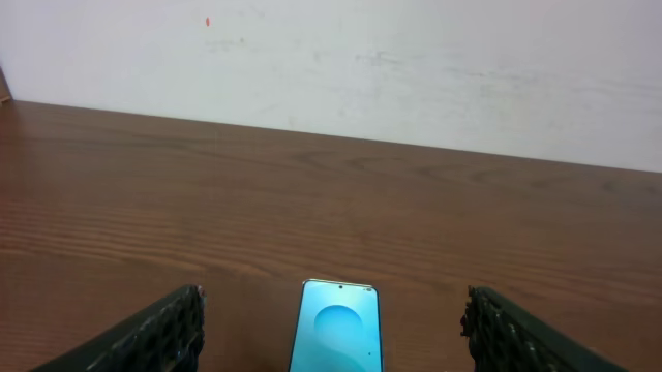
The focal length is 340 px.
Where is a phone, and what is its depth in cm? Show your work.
Location: (336, 346)
Edge pixels: (297, 325), (380, 325)
Size in pixels = 380 - 297 = 83 px
Physical size ~ 6.8 cm
Depth = focal length * physical size / size in pixels = 340 * 6.8 / 83 = 27.9 cm
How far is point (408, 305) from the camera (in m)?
0.31
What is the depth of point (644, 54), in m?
0.56
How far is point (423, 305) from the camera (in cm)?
31.2
